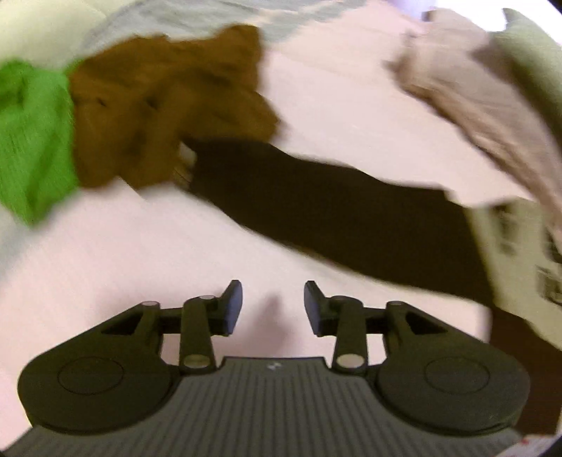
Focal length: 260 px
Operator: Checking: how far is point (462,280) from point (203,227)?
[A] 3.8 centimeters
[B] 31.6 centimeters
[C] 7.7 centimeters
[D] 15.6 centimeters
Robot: [B]
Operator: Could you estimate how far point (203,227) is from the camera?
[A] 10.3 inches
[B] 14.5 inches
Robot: [A]
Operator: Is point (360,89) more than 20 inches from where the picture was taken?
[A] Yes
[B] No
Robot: [B]
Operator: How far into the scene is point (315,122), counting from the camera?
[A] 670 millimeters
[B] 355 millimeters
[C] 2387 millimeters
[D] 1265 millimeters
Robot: [B]
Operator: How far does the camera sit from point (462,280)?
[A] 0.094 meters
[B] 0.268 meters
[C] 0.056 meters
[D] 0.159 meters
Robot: [B]
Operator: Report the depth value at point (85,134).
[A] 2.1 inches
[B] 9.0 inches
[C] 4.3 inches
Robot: [B]
